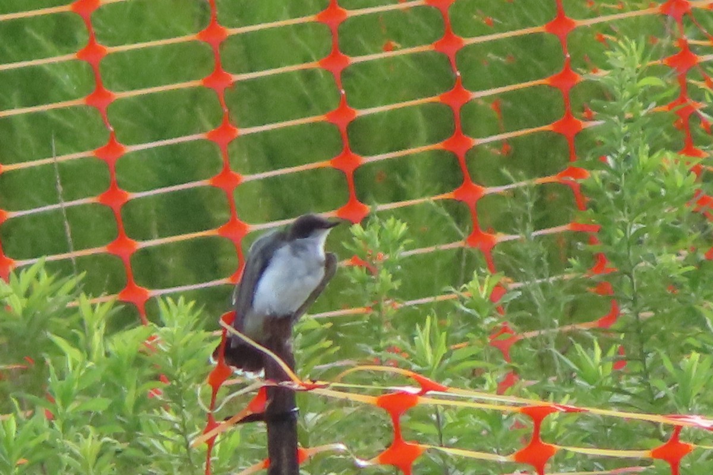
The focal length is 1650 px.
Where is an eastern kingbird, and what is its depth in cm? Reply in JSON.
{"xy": [278, 287], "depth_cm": 152.8}
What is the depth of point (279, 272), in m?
1.53
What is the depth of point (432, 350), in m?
1.89
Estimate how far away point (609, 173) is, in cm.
206.1
